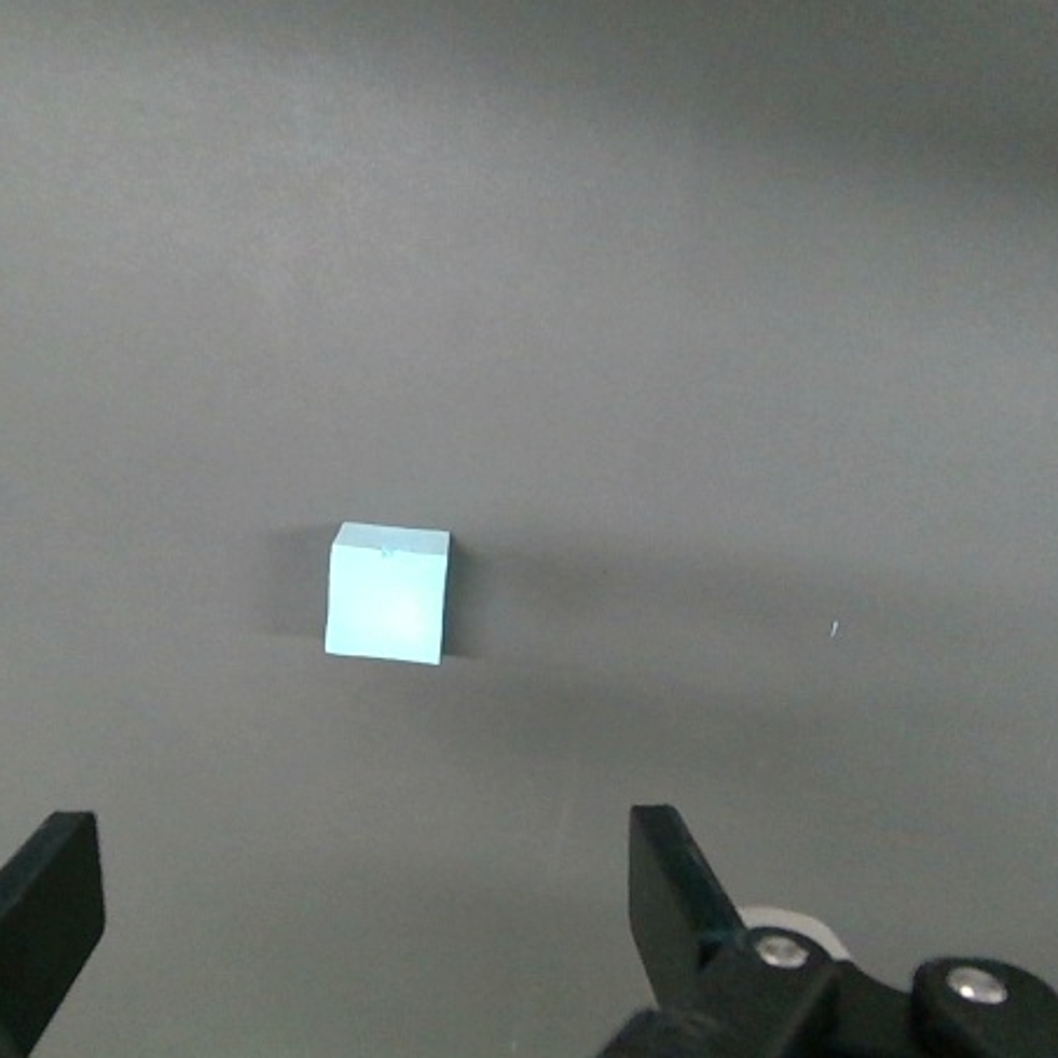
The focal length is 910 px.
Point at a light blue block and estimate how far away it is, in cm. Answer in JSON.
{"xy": [385, 614], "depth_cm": 46.7}
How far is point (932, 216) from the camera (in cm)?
46.9
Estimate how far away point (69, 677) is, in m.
0.546
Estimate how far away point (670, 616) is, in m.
0.520
